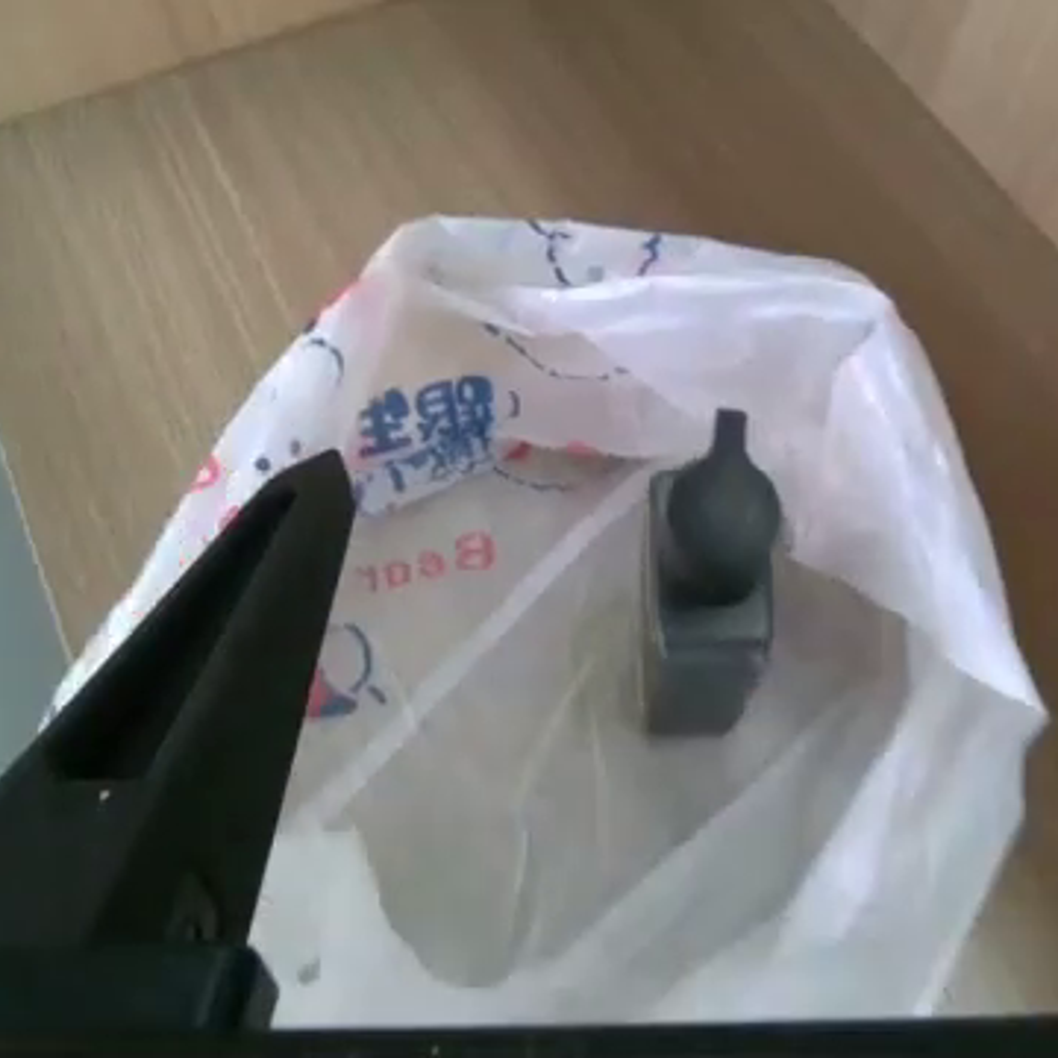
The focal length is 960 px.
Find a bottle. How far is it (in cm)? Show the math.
Location: (712, 533)
Opposite edges: (646, 569), (772, 578)
Size in pixels = sqrt((772 - 646)^2 + (578 - 569)^2) = 126 px
Physical size: about 3.6 cm
Distance from the camera = focal length * physical size / size in pixels = 960 * 3.6 / 126 = 27.4 cm
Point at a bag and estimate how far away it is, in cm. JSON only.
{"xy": [548, 868], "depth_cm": 34.0}
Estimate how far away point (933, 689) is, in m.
0.282
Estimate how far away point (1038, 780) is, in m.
0.365
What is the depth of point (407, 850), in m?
0.341
